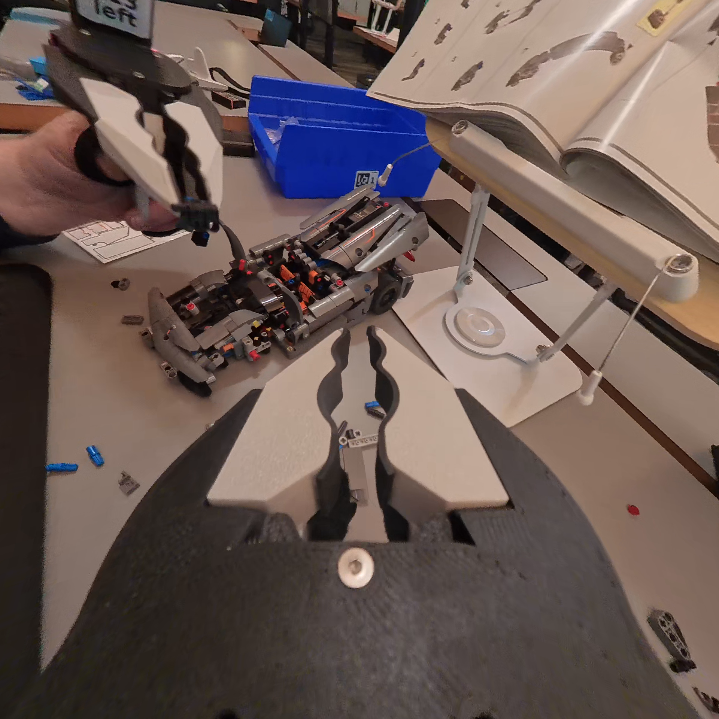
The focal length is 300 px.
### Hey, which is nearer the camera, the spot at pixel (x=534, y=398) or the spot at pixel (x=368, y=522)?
The spot at pixel (x=368, y=522).

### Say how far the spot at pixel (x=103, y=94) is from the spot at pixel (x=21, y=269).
Around 20.7 cm.

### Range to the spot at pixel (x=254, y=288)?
Around 28.5 cm.

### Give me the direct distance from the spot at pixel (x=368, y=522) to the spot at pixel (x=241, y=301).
Around 21.9 cm.

